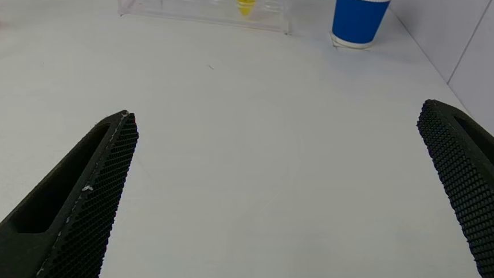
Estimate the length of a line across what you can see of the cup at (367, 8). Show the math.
True size ≈ 6.3 cm
Endpoints: (336, 1), (384, 13)
Size in pixels = √((384 − 336)² + (13 − 1)²) = 49 px
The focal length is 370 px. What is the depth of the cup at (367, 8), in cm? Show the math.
Depth = focal length × true size / size in pixels = 370 × 6.3 / 49 = 47.6 cm
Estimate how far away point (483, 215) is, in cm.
8.7
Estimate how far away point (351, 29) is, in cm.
49.5
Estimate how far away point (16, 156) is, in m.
0.287
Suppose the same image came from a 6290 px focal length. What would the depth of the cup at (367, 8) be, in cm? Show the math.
Depth = focal length × true size / size in pixels = 6290 × 6.3 / 49 = 808.7 cm
